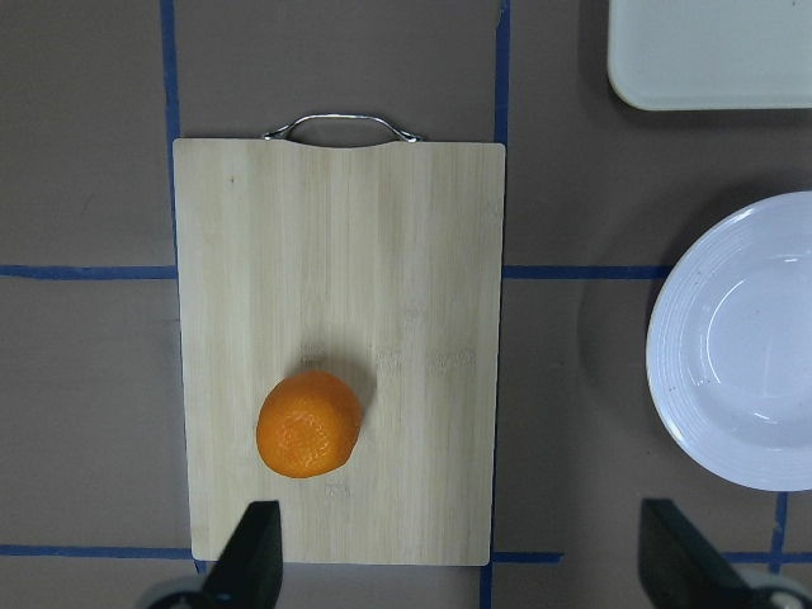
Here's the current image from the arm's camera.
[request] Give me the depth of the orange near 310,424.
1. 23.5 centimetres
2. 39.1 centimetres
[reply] 2
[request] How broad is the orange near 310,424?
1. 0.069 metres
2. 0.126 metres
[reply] 1
